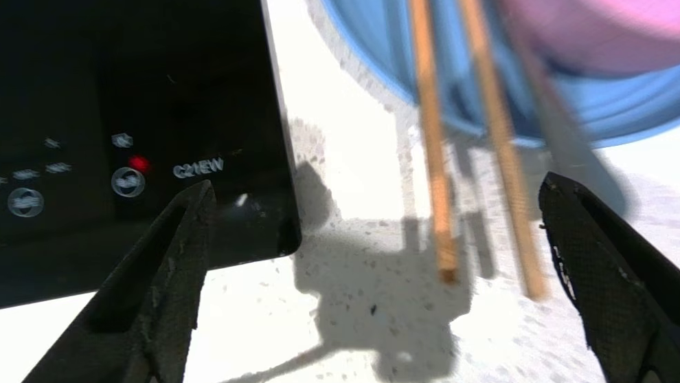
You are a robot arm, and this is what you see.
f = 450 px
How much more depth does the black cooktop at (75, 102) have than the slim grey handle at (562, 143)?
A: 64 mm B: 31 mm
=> B
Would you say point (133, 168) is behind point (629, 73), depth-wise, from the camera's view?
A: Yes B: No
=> A
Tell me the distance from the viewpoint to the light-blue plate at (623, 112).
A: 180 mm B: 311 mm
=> A
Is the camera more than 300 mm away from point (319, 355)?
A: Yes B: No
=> B
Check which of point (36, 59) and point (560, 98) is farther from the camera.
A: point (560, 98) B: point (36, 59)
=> B
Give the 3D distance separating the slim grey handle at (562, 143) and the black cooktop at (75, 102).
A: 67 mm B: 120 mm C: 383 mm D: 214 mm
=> D
